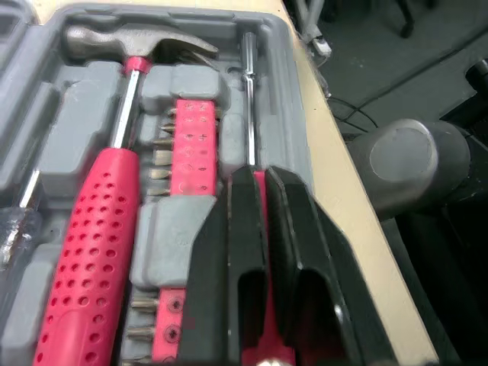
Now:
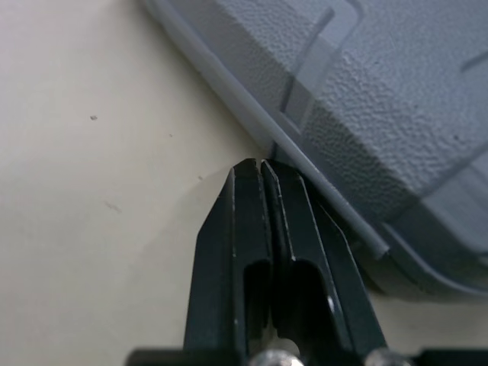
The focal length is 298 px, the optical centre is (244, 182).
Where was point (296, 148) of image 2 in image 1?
out of view
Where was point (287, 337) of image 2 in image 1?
on the gripper
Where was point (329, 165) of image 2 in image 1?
out of view
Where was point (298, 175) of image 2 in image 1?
on the gripper
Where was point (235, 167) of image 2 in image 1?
on the gripper
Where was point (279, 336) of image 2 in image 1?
on the gripper
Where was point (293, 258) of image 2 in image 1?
on the gripper
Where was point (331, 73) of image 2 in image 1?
out of view
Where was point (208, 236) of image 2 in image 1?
on the gripper
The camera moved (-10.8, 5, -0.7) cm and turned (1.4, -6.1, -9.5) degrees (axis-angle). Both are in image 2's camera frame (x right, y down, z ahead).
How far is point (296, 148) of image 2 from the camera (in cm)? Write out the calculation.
In image 1: out of view, so can't triangulate
Estimated depth ~ 7.3 cm
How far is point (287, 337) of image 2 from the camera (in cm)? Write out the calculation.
In image 1: it moves with the camera, so can't triangulate
Estimated depth ~ 6.3 cm
